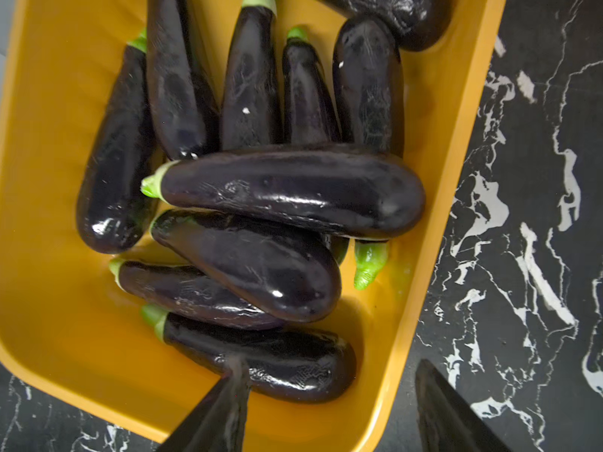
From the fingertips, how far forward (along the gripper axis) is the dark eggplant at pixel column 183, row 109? About 4.6 inches.
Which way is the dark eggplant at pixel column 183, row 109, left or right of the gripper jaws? Left.
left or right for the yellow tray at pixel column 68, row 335 Left.
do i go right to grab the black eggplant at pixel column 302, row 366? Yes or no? No.
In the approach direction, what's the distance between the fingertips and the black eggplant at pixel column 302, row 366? About 1.7 inches.
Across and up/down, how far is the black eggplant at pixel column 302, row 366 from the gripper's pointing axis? 0.8 inches left, 2.2 inches down.
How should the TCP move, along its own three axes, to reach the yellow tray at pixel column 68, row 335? 7.1 inches left, 1.9 inches down, 2.4 inches forward.
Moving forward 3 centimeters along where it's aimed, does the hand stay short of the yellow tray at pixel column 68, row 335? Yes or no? Yes.
